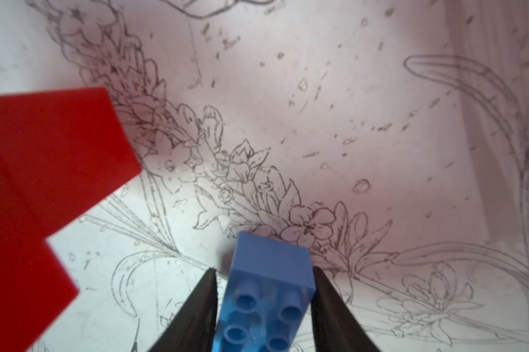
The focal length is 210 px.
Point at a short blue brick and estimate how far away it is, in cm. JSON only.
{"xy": [269, 293], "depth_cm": 7.4}
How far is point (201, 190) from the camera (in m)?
0.09
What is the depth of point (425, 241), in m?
0.09
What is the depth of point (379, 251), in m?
0.09
